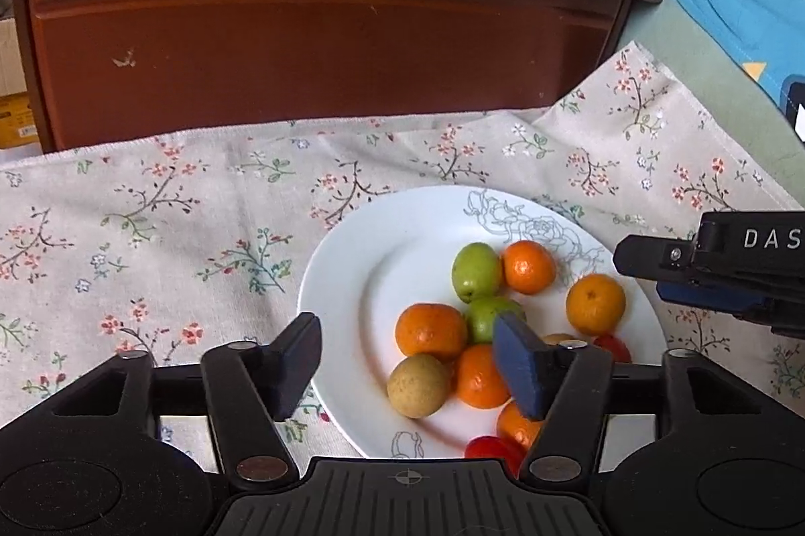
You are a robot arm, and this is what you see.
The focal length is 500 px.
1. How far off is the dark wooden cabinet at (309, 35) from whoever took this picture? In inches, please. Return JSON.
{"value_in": 11.8}
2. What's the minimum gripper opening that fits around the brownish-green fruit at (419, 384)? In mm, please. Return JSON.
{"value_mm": 29}
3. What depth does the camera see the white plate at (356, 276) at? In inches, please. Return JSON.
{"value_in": 10.1}
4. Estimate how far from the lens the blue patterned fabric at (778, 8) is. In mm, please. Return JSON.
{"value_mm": 257}
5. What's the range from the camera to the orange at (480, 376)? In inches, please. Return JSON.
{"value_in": 8.1}
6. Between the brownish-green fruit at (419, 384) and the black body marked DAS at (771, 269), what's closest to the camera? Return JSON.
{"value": "black body marked DAS"}
